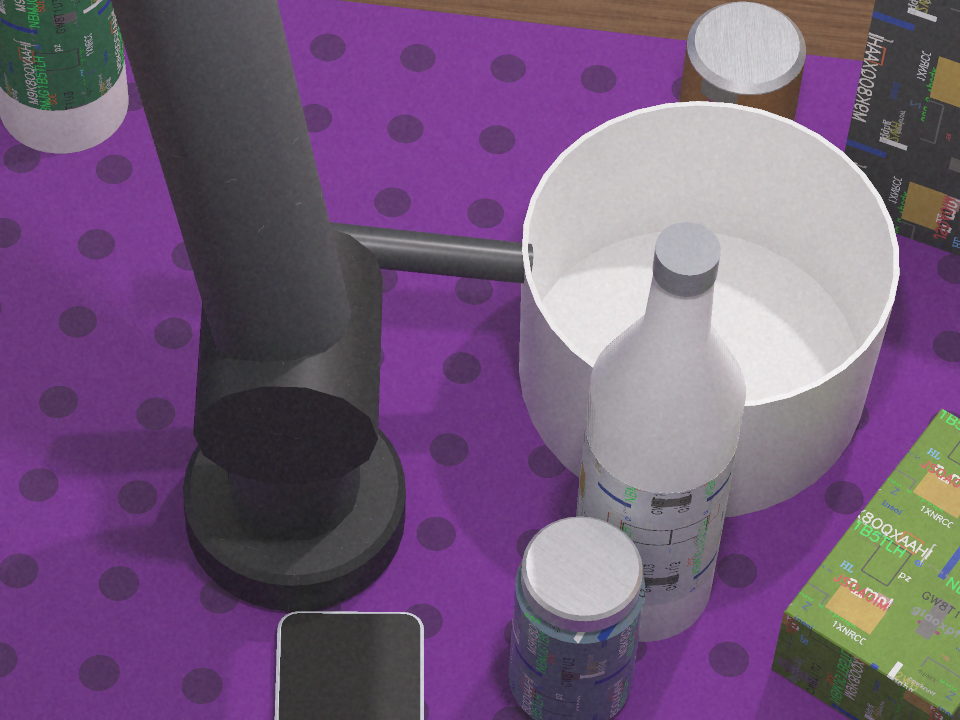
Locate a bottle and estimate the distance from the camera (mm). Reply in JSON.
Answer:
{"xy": [667, 432], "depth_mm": 1515}

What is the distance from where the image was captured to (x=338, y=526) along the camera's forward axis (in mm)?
1669

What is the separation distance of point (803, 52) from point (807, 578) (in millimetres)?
291

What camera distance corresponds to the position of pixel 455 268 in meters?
1.67

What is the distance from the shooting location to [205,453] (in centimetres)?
156.6

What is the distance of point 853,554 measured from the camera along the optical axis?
1.64 meters

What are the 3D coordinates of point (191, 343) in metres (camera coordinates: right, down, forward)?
(-0.161, -0.009, 1.773)

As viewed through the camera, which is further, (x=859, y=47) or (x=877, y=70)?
(x=859, y=47)

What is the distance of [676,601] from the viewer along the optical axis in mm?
1646

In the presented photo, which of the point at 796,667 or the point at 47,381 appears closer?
the point at 796,667

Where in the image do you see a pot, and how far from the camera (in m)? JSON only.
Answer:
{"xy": [768, 287], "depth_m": 1.801}

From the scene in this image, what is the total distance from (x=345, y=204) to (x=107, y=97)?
5.90 inches

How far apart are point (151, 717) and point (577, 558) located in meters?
0.25

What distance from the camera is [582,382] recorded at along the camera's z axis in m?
1.65

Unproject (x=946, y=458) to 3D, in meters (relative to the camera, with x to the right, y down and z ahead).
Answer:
(0.246, 0.052, 1.671)

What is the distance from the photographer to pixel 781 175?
69.37 inches

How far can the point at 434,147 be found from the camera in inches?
73.05

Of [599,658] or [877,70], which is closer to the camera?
[599,658]

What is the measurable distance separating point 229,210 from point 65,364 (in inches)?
14.39
